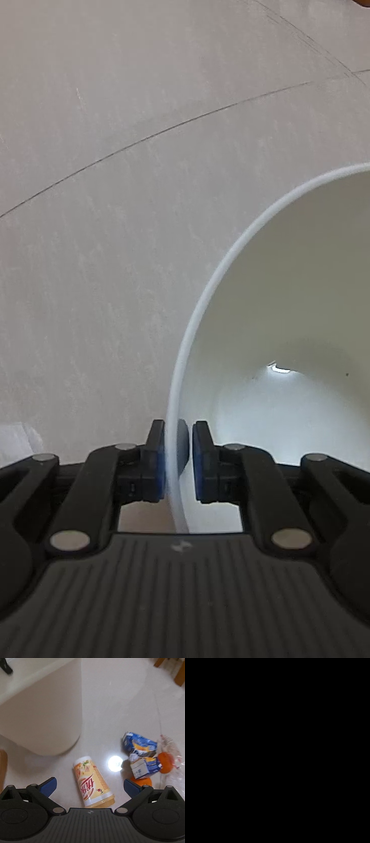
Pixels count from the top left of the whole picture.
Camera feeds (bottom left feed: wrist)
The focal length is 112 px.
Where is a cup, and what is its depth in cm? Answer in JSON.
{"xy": [93, 783], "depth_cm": 24.2}
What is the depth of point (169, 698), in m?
0.42
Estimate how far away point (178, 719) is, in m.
0.38
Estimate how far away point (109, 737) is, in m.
0.35
